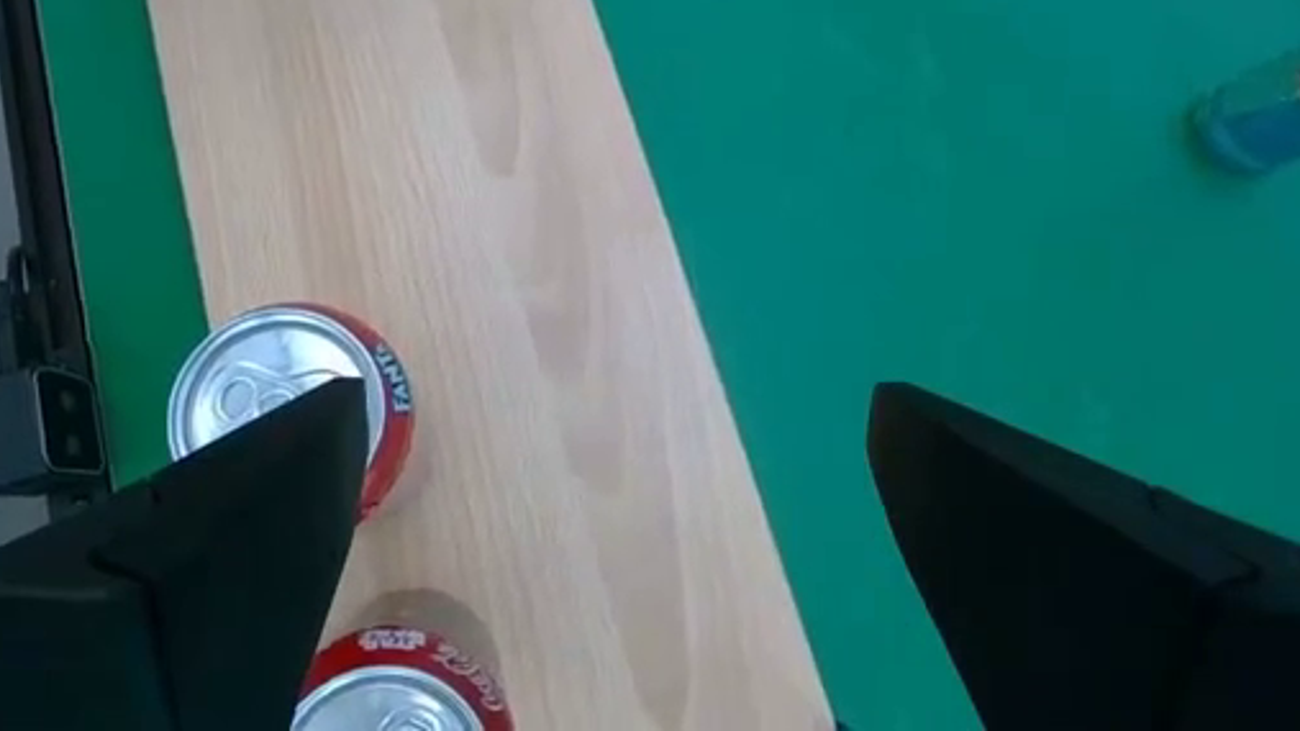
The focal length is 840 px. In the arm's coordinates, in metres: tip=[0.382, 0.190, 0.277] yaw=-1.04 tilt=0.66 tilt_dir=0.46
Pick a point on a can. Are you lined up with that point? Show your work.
Can: at (298, 344)
Going straight down, the gripper lands at: (533, 493)
Gap right in the image ≈ -0.068 m
Gap up in the image ≈ 0.032 m
Image right, in the arm's axes = (cos(yaw), sin(yaw)) = (cos(-1.04), sin(-1.04)) = (0.506, -0.862)
Image up, in the arm's axes = (-sin(yaw), cos(yaw)) = (0.862, 0.506)
Move = gap right × image right + gap up × image up = -0.068 × (0.506, -0.862) + 0.032 × (0.862, 0.506) = (-0.007, 0.075) m
Target = tip + move = (0.382, 0.190) + (-0.007, 0.075) = (0.375, 0.265) m
Distance to move = √((-0.007)² + 0.075²) = 0.075 m
Lined up (within 0.02 m)? 0.075 ≥ 0.02, so no
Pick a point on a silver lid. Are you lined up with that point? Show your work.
Silver lid: at (391, 688)
Going straight down, the gripper lands at: (533, 493)
Gap right in the image ≈ -0.041 m
Gap up in the image ≈ -0.052 m
Image right, in the arm's axes = (cos(yaw), sin(yaw)) = (cos(-1.04), sin(-1.04)) = (0.506, -0.862)
Image up, in the arm's axes = (-sin(yaw), cos(yaw)) = (0.862, 0.506)
Move = gap right × image right + gap up × image up = -0.041 × (0.506, -0.862) + (-0.052) × (0.862, 0.506) = (-0.066, 0.009) m
Target = tip + move = (0.382, 0.190) + (-0.066, 0.009) = (0.316, 0.199) m
Distance to move = √((-0.066)² + 0.009²) = 0.067 m
Lined up (within 0.02 m)? 0.067 ≥ 0.02, so no
